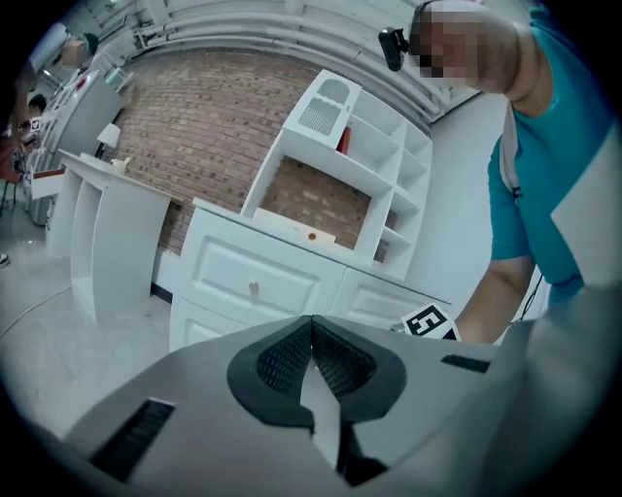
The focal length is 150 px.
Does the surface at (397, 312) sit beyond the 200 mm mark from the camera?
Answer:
yes
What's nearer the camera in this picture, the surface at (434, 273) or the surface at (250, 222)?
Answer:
Closer: the surface at (250, 222)
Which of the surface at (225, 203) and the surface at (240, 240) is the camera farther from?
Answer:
The surface at (225, 203) is the farther one.
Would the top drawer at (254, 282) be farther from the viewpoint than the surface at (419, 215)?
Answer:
no
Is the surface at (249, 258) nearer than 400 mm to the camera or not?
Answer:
yes
